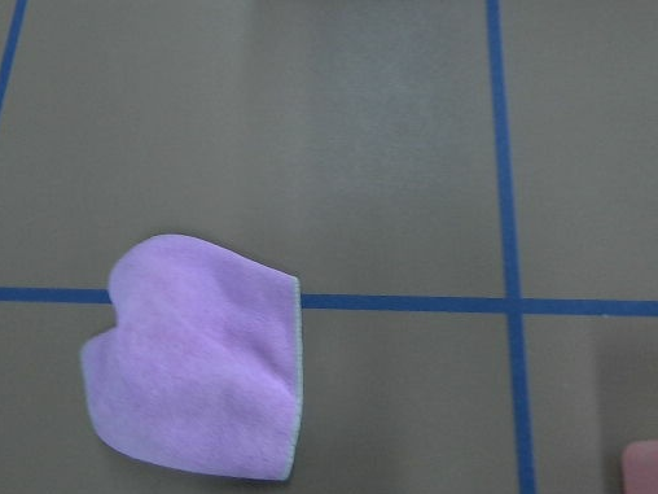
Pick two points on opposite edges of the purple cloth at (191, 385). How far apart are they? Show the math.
Actual size ≈ 14.0 cm
Edge pixels: (175, 467), (219, 248)
Apparent size = √((219 - 175)² + (467 - 248)²) = 223 px
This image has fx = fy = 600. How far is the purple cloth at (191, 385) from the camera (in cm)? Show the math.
Depth = focal length · actual size / apparent size = 600 · 14.0 / 223 = 37.7 cm
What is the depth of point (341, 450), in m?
0.380
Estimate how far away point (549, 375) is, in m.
0.380
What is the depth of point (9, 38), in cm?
51.3
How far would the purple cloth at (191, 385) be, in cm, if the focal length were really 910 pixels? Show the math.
Depth = focal length · actual size / apparent size = 910 · 14.0 / 223 = 57.1 cm
